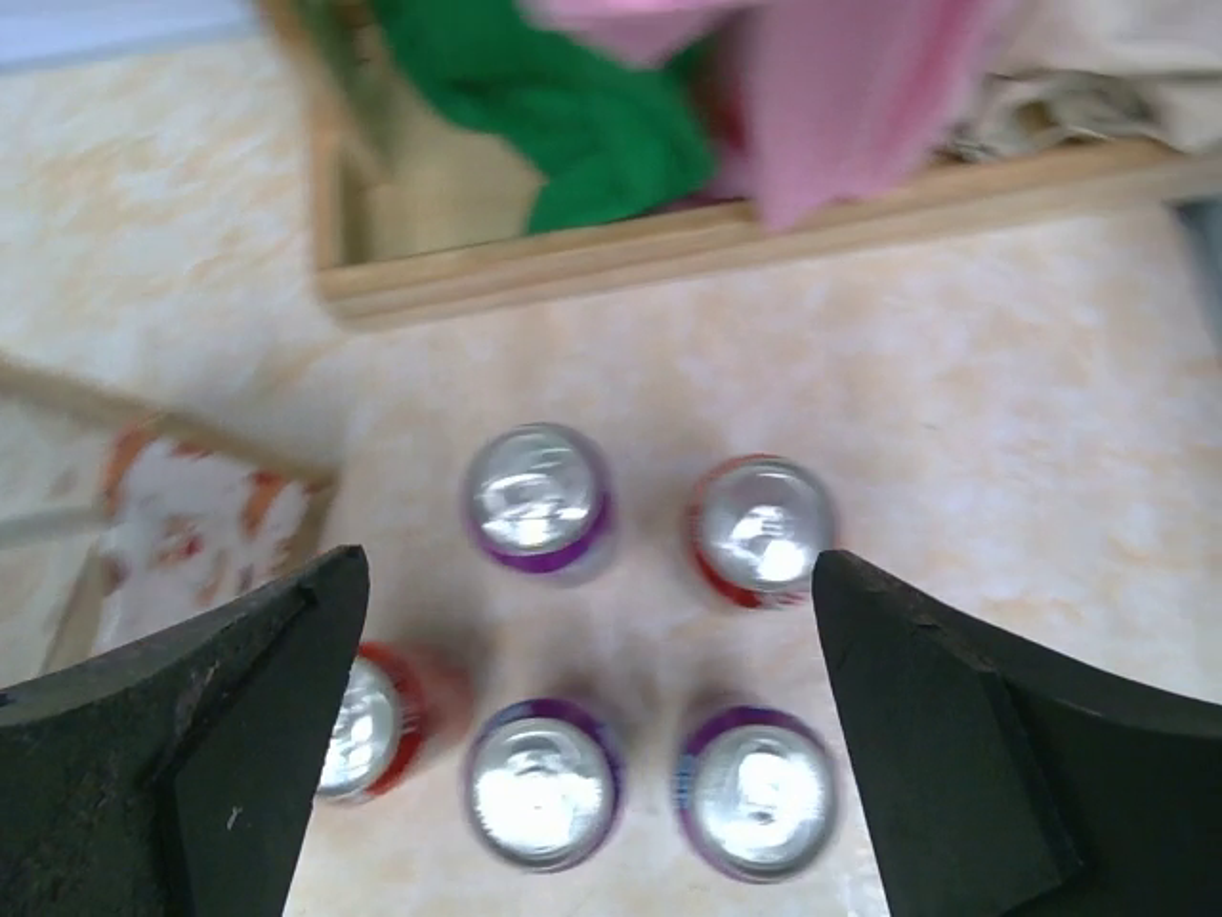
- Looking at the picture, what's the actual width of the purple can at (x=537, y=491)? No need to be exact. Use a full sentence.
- The span of the purple can at (x=537, y=491) from edge to edge is 61 mm.
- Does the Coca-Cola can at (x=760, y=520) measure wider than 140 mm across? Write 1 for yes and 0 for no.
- 0
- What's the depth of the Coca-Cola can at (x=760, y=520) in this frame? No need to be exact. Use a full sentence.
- From where the picture was taken, the Coca-Cola can at (x=760, y=520) is about 297 mm away.
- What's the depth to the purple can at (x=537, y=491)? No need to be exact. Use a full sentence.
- In this image, the depth of the purple can at (x=537, y=491) is roughly 306 mm.
